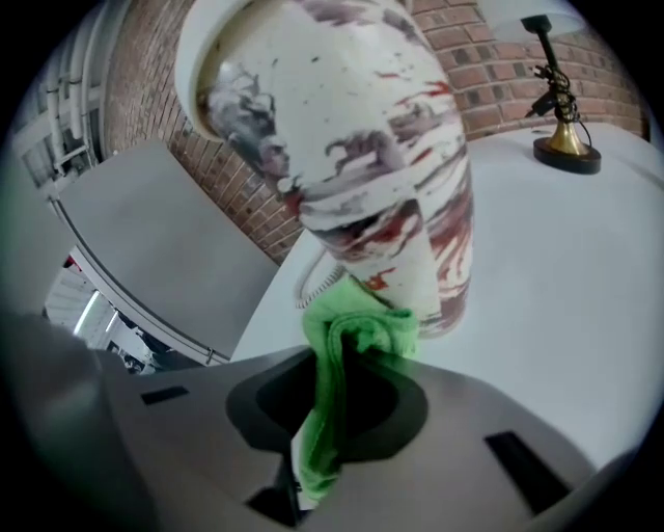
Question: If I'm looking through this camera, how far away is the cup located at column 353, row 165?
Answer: Its depth is about 2.8cm.

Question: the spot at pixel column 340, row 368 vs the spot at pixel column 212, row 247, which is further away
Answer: It's the spot at pixel column 212, row 247.

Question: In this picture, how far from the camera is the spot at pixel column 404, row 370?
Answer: I'd say 6.3cm.

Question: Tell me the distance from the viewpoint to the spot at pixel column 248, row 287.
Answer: Approximately 64.2cm.

